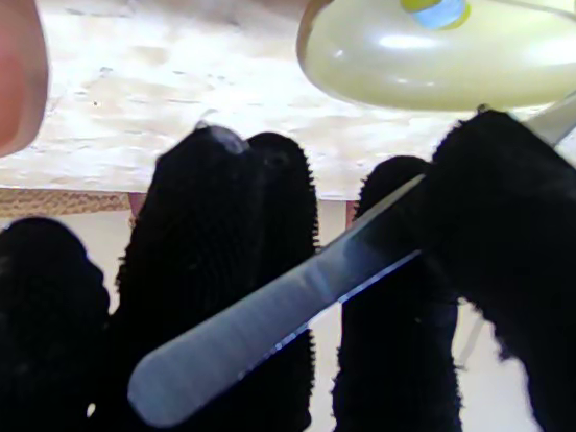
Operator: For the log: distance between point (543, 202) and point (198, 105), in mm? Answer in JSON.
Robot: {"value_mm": 155}
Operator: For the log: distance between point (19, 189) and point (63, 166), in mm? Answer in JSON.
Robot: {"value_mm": 83}
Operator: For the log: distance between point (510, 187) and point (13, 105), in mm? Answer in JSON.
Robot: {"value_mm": 74}
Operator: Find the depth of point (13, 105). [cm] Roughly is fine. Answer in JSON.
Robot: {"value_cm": 9}
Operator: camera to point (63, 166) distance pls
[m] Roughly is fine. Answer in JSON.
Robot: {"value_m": 0.29}
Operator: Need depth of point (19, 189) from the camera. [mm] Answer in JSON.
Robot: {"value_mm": 351}
